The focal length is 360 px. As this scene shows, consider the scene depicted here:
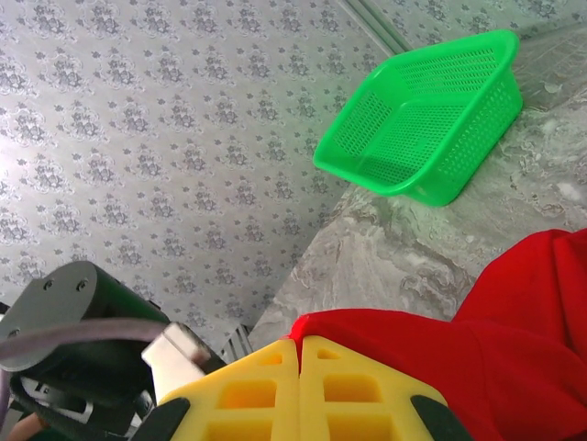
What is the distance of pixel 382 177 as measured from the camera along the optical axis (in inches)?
26.67

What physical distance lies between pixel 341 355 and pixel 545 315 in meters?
0.290

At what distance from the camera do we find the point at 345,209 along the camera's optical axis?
2.409 ft

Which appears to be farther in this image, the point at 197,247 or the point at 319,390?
the point at 197,247

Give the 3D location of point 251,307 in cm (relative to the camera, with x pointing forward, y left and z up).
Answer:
(83.7, 10.0, -20.1)

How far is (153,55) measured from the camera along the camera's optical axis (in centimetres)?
66.1

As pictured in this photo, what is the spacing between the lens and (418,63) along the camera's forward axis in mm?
639

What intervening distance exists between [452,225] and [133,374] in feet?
1.411

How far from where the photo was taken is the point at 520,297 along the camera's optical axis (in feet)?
1.037

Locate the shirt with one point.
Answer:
(515,330)

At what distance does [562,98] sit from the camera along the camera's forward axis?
1.482ft

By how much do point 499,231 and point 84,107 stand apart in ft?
2.276

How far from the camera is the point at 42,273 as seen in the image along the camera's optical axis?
0.672 m

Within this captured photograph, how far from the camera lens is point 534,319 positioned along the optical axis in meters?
0.296

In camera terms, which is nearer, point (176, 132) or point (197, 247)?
point (176, 132)

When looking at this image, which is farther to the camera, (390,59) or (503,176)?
(390,59)

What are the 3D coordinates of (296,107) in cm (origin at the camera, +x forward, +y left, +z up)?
(77.2, -0.4, 24.5)

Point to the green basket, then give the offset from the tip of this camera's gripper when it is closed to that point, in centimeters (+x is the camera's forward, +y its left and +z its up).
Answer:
(477, 101), offset (33.4, -21.9, 17.9)

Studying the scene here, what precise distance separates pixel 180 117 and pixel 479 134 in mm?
528
